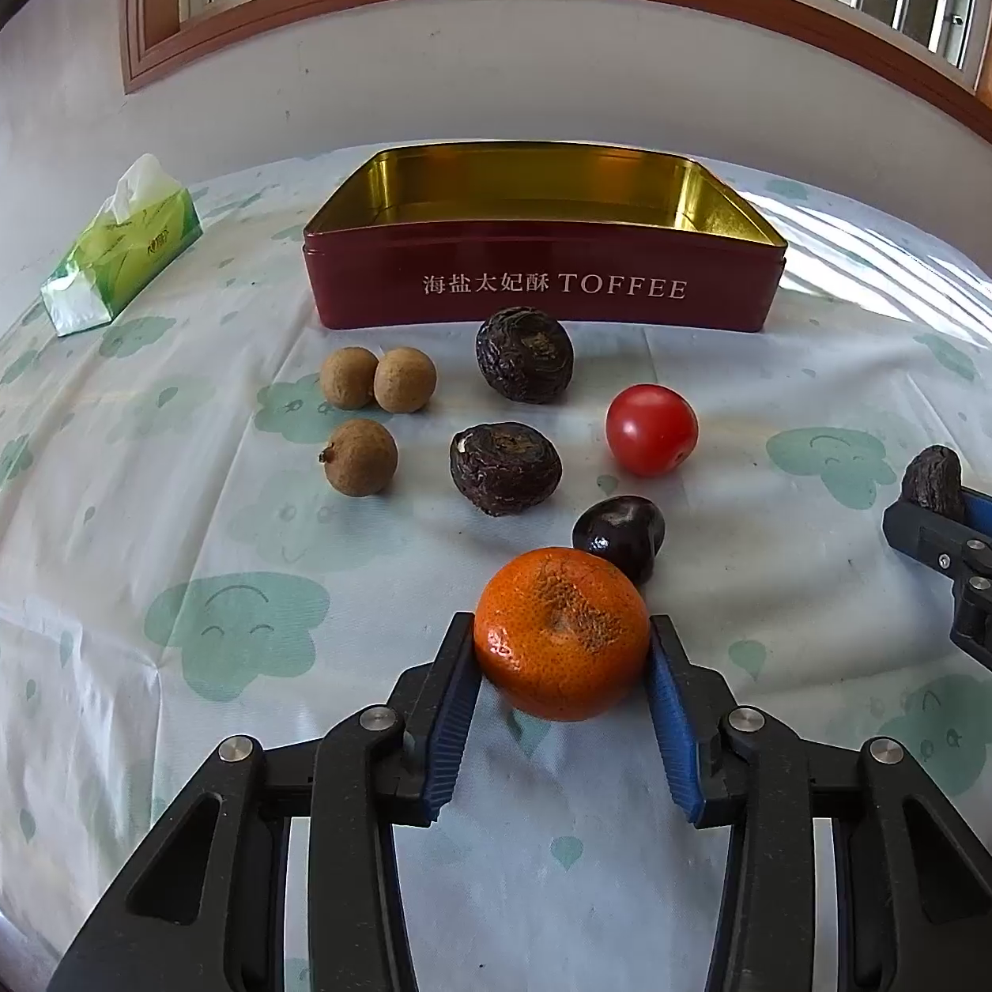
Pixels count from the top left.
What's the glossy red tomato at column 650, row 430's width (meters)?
Somewhere near 0.031 m.
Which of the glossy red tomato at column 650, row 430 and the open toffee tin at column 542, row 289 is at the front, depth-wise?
The glossy red tomato is in front.
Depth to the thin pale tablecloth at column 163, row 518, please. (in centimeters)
13.9 cm, roughly.
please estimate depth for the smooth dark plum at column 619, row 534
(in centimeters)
Looks like 12.9 cm.
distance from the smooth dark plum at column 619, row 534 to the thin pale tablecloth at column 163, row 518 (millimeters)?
Estimated: 167 mm.
